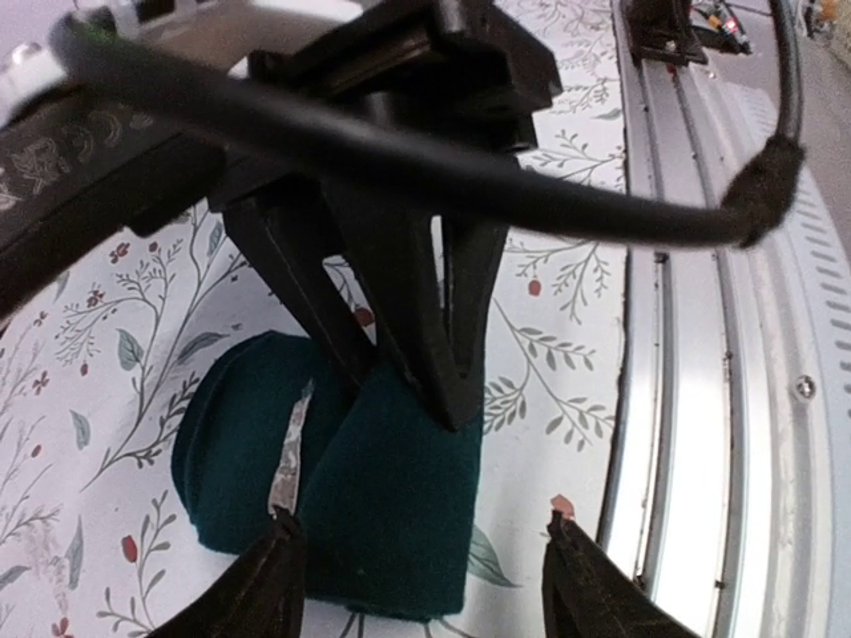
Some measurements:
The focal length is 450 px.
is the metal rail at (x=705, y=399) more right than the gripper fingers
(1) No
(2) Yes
2
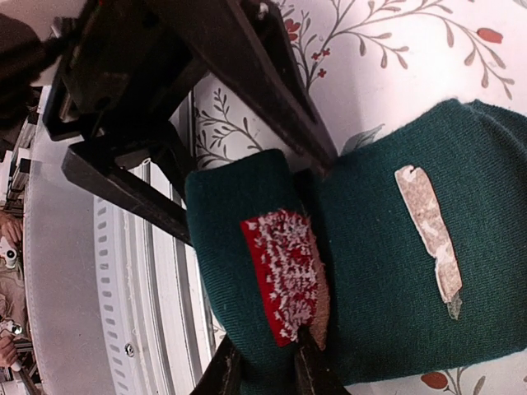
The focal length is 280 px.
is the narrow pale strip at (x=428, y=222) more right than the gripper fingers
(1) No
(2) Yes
2
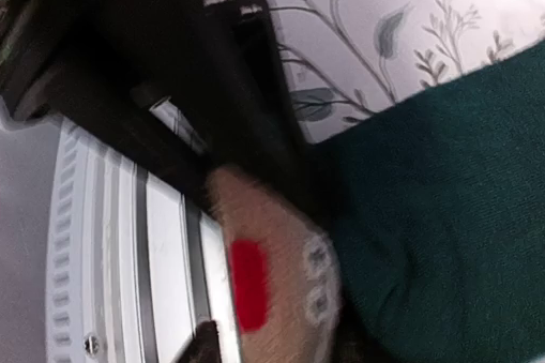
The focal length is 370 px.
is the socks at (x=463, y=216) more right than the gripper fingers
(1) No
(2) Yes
2
